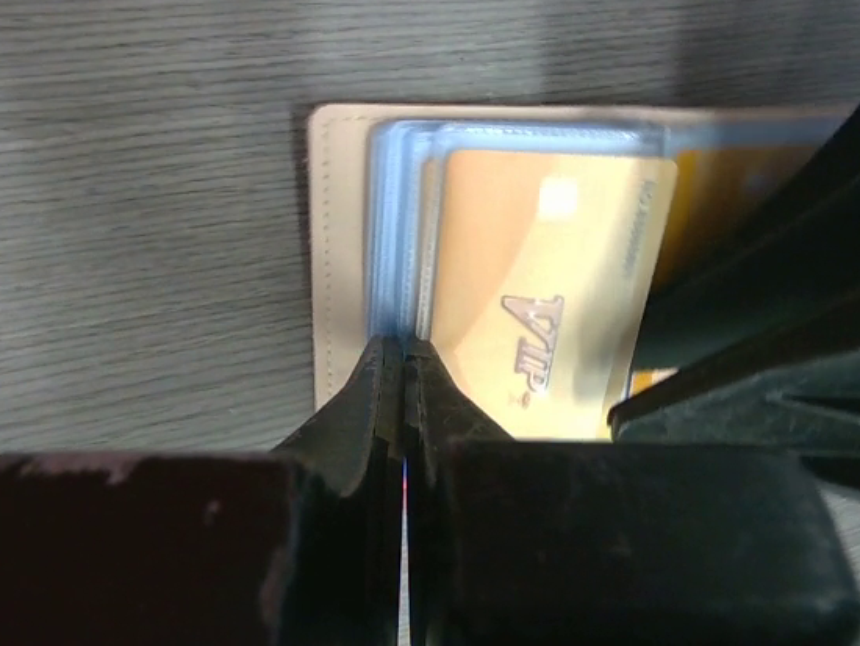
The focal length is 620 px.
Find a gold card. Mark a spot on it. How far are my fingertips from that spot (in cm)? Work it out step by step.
Where the fingertips would meet: at (402, 354), depth ≈ 14.9 cm
Gold card: at (548, 236), depth ≈ 14.4 cm
Ahead = object depth - fingertip depth = 14.4 - 14.9 = -0.5 cm
Right of the fingertips ≈ 3.4 cm
Down from the fingertips ≈ -2.8 cm
Total distance = sqrt(ahead^2 + right^2 + down^2) = sqrt((-0.5)^2 + 3.4^2 + (-2.8)^2) = 4.4 cm
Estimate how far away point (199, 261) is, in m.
0.14
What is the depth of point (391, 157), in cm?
13.5
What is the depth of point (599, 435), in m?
0.17
